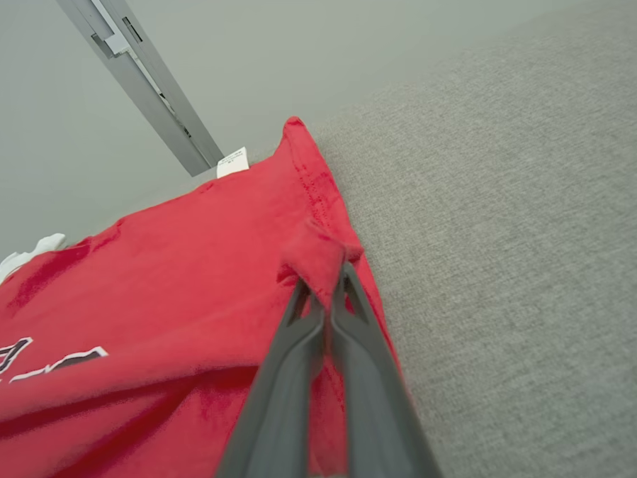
Question: farther from camera: pixel (459, 331) than pixel (467, 462)? Format: JSON
Answer: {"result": true}

Question: What's the z-distance of pixel (66, 404) from the camera? In centimetres, please. Format: JSON
Answer: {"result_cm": 12.6}

Question: distance camera pixel (509, 312)
In centimetres, please. Format: JSON
Answer: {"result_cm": 12.2}

Question: Say the depth of pixel (260, 235). In centimetres, please. Format: JSON
Answer: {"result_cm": 19.5}

